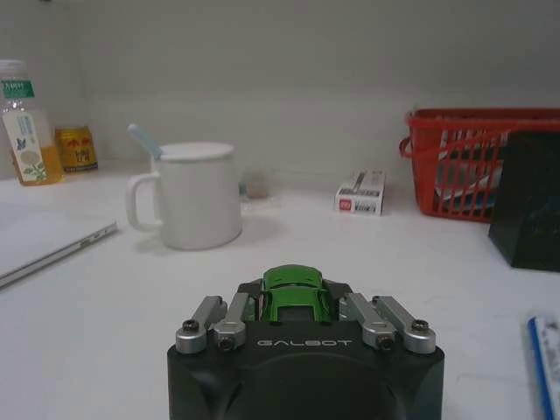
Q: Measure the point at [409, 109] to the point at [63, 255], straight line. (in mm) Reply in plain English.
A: I get 504 millimeters.
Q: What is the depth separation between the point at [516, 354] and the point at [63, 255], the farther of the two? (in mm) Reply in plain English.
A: It's 128 millimeters farther away.
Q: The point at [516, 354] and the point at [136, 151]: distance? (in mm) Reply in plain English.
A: They're about 776 millimeters apart.
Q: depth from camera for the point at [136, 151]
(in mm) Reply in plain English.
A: Close to 784 millimeters.
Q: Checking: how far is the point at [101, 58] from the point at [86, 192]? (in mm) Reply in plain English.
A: Looks like 358 millimeters.
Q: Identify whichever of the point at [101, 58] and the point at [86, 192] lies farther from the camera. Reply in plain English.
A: The point at [101, 58] is the more distant one.
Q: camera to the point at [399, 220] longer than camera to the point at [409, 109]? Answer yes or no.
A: No
